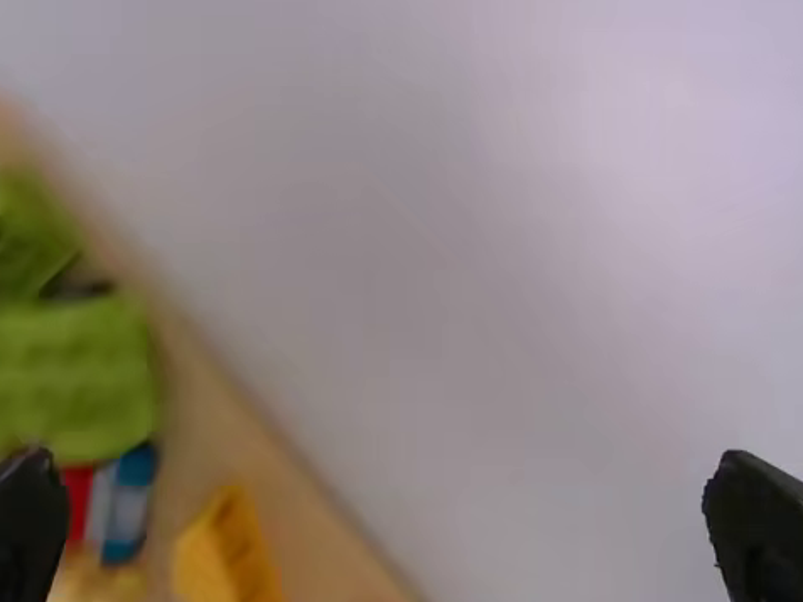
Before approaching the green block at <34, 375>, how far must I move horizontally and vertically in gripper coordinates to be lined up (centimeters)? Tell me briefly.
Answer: Shift 11.9 centimeters to the left and 6.6 centimeters down.
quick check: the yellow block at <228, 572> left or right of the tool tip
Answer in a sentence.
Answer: Compared with the jaws, the yellow block at <228, 572> is off to the left.
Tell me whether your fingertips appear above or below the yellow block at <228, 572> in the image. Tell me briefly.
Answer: In the image, the fingertips are above the yellow block at <228, 572>.
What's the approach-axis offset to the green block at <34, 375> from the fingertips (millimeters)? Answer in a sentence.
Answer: Along where the gripper points, the separation between its tips and the green block at <34, 375> is 114 millimeters.
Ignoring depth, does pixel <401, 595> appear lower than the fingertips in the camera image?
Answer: Yes.
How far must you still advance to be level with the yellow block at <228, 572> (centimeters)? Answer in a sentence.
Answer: Counting only the direction the gripper points, the yellow block at <228, 572> is ahead of the jaw tips by 8.5 centimeters.
